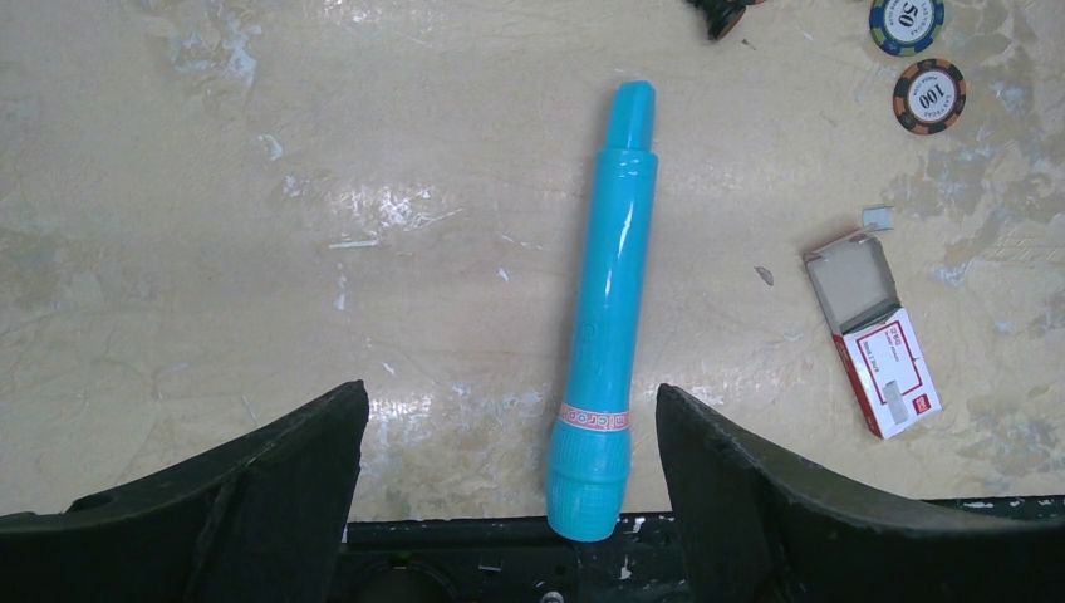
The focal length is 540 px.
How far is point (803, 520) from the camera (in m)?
0.068
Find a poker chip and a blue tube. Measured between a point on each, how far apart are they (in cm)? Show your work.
Poker chip: pixel (929, 88), depth: about 29.2 cm
Blue tube: pixel (589, 461), depth: about 27.0 cm
Difference in the image plane: about 27.3 cm
Depth difference = 29.2 - 27.0 = 2.2 cm
Straight-line distance = sqrt(difference in the image plane^2 + depth difference^2) = sqrt(27.3^2 + 2.2^2) = 27.4 cm
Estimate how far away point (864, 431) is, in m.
0.322
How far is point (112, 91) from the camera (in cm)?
27.2
